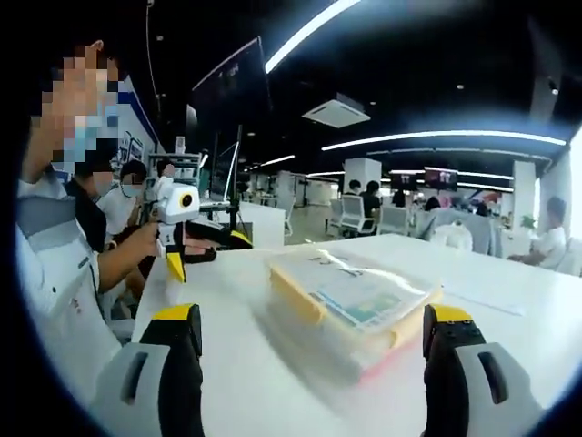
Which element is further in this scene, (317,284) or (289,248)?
(289,248)

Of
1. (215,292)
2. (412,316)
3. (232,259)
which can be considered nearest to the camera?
(412,316)

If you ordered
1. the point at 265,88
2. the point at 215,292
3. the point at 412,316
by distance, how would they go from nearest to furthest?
1. the point at 412,316
2. the point at 215,292
3. the point at 265,88

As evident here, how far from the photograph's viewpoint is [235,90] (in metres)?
0.655

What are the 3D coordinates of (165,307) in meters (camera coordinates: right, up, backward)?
(-0.242, -0.143, -0.234)

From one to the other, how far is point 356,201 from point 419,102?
6.994 ft

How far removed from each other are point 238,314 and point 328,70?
9.714ft

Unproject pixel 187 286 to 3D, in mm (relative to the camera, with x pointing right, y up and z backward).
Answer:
(-249, -131, -321)

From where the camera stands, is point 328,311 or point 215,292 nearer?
point 328,311

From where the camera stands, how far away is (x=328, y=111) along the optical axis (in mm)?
3087

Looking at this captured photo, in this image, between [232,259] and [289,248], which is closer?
[232,259]

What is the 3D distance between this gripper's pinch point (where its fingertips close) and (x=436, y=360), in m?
0.086

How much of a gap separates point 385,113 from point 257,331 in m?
3.959

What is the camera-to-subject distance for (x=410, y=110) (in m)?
2.769

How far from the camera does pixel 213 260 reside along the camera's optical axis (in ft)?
1.575

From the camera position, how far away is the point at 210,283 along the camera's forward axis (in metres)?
0.354

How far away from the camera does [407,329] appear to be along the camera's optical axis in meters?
0.145

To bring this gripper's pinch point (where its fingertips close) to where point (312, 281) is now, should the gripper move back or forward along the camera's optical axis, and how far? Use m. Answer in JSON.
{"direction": "forward", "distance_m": 0.092}

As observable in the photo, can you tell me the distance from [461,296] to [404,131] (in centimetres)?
438.5

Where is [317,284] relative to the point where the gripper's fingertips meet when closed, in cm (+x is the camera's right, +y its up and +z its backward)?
(-0.2, -1.6, -8.6)

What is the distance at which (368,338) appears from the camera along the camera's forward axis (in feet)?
0.434

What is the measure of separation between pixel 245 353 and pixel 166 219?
24.1cm

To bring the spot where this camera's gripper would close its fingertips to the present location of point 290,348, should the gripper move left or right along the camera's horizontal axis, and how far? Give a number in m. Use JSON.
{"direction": "left", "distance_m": 0.036}

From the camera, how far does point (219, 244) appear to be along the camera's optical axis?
0.337 meters

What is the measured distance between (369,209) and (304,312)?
2.971m

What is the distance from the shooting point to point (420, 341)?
0.208m

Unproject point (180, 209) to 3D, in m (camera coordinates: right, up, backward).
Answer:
(-0.222, 0.021, -0.278)
